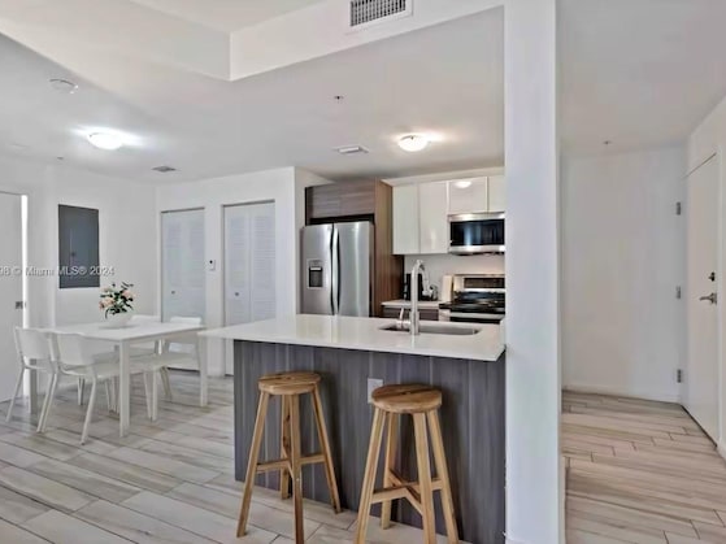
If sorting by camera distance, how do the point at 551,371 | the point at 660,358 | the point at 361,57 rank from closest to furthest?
the point at 551,371 < the point at 361,57 < the point at 660,358

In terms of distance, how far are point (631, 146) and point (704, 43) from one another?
5.90ft

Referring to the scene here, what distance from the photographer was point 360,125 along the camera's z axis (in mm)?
3143

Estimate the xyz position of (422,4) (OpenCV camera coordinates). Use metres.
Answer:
(0.26, -1.17, 1.83)

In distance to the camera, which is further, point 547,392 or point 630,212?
point 630,212

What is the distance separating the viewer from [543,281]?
162cm

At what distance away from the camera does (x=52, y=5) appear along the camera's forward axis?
6.27 feet

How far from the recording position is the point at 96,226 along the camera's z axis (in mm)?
4746

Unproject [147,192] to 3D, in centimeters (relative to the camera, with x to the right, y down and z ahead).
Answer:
(-271, -100, 533)

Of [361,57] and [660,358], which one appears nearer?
[361,57]

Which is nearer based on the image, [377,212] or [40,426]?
[40,426]

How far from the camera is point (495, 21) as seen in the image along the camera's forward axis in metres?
1.78

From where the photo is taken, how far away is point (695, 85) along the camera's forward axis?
2.39 m

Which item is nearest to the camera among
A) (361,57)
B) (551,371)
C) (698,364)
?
(551,371)

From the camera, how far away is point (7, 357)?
4060mm

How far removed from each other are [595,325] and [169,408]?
402 cm

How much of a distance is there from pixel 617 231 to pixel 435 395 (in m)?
3.11

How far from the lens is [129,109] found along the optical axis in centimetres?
280

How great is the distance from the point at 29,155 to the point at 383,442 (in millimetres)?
4153

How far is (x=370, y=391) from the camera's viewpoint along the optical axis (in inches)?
82.7

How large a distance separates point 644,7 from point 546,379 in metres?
1.58

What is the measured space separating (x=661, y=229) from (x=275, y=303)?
383 cm

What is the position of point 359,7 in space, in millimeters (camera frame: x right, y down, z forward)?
(-18, -1243, 1972)
